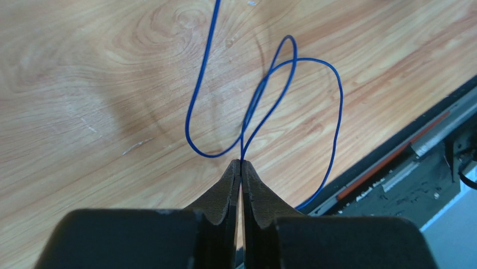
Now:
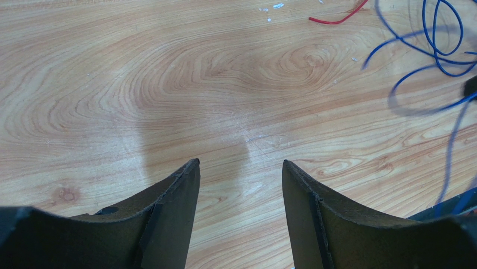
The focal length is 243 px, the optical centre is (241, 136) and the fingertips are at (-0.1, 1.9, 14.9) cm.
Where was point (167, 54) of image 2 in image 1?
out of view
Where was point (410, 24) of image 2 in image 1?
out of view
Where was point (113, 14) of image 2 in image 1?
out of view
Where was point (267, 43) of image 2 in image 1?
[104, 10]
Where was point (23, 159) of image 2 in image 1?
out of view
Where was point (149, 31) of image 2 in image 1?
out of view
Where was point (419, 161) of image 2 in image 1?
[352, 112]
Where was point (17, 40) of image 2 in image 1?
out of view
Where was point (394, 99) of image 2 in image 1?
[313, 46]
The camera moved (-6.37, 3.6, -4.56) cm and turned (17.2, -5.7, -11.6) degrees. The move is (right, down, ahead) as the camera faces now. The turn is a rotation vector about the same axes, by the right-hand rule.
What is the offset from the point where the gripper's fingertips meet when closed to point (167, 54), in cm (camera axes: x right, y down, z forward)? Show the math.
Same point in image 1: out of view, so can't triangulate
Depth by eye ≈ 16.4 cm
Right of the camera = (x − centre x) × depth ÷ focal length = (167 − 241) × 16.4 ÷ 243 = -5.0 cm
Down from the camera = (y − centre y) × depth ÷ focal length = (54 − 136) × 16.4 ÷ 243 = -5.5 cm
Offset = (right, down, depth) − fingertips = (-5.0, -5.5, 16.4) − (-0.1, 1.9, 14.9) = (-4.9, -7.4, 1.5) cm
If I closed now, would that point be between the fingertips? no
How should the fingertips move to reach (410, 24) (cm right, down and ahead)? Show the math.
Same point in image 1: out of view, so can't triangulate
Depth by eye ≈ 22.0 cm
Right of the camera ≈ 15.5 cm
Down from the camera ≈ -10.3 cm
Offset = (right, down, depth) − fingertips = (15.5, -10.3, 22.0) − (-0.1, 1.9, 14.9) = (15.6, -12.2, 7.1) cm
If I closed now, would that point be between the fingertips? no
